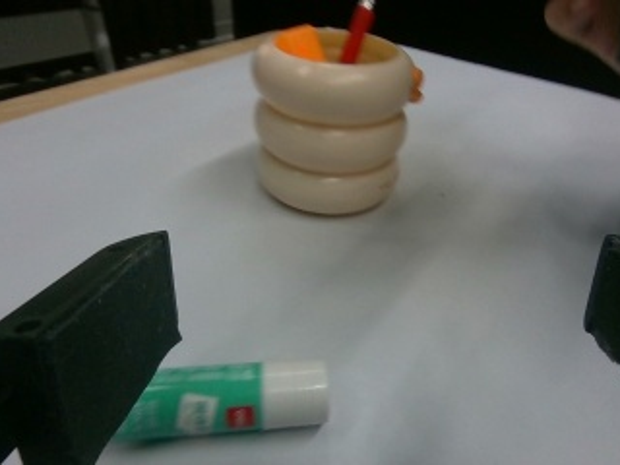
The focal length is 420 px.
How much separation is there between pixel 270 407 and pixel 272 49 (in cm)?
19.3

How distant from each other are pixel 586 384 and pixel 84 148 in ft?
1.23

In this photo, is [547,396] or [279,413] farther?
[547,396]

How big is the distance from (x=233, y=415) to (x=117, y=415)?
0.312 ft

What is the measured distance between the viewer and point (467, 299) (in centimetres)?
23.2

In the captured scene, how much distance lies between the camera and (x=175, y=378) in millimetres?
161

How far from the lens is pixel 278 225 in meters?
0.28

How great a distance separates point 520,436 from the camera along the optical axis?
17.0 centimetres

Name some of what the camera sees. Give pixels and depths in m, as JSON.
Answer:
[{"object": "glue stick", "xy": [231, 402], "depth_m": 0.158}]

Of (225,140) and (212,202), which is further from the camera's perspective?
(225,140)

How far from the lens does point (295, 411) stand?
6.33 inches

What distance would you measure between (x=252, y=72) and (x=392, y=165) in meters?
0.11

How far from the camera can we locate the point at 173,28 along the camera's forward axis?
7.955ft

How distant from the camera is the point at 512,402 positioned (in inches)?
7.19

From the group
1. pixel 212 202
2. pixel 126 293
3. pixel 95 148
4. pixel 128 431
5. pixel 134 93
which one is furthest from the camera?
pixel 134 93

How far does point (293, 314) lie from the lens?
219mm

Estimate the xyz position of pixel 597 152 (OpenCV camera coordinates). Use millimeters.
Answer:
(281, -79, 389)

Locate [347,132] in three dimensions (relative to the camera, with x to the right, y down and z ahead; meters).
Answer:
(0.023, -0.059, 0.246)
